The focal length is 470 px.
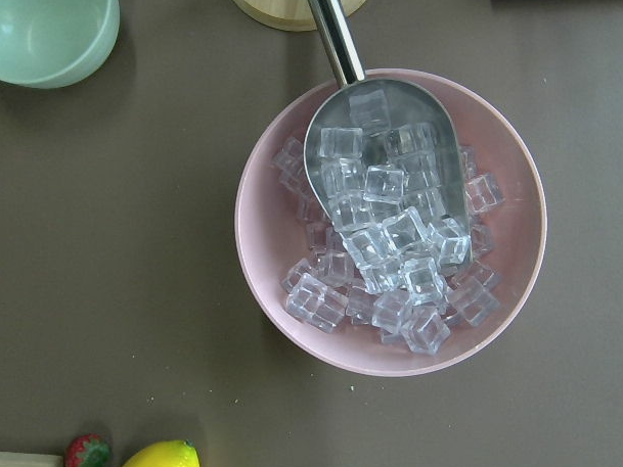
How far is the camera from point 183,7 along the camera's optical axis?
1.413ft

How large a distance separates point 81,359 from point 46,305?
2.29 inches

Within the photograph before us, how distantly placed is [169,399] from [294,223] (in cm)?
18.7

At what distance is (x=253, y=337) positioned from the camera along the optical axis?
1.333 feet

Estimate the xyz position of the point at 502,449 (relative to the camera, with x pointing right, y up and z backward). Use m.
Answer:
(0.156, -0.176, -0.386)

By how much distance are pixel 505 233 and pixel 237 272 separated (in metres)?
0.218

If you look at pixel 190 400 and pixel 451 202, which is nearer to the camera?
pixel 451 202

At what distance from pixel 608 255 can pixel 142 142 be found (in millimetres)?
410

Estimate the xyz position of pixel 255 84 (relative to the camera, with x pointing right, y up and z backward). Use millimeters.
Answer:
(-50, 133, -421)

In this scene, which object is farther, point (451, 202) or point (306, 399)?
point (306, 399)

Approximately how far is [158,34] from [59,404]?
342 mm

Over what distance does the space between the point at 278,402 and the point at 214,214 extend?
0.171 metres

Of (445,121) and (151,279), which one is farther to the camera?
(151,279)

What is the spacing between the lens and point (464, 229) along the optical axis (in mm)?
306

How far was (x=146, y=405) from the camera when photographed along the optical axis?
16.11 inches

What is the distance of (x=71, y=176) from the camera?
0.428 m

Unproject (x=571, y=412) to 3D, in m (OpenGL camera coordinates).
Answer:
(0.211, -0.146, -0.383)

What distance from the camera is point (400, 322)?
320mm

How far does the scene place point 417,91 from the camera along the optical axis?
0.300 m

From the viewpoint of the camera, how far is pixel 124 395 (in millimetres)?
411

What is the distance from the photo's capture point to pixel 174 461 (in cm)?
36.3
